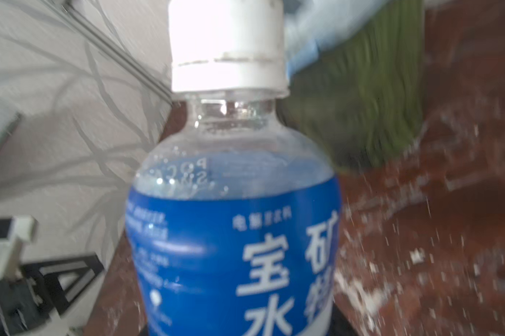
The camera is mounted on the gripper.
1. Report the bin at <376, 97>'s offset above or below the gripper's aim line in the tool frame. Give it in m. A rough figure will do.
0.03 metres up
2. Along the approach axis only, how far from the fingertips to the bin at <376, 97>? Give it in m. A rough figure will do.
0.19 metres
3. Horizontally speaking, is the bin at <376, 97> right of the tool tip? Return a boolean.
True
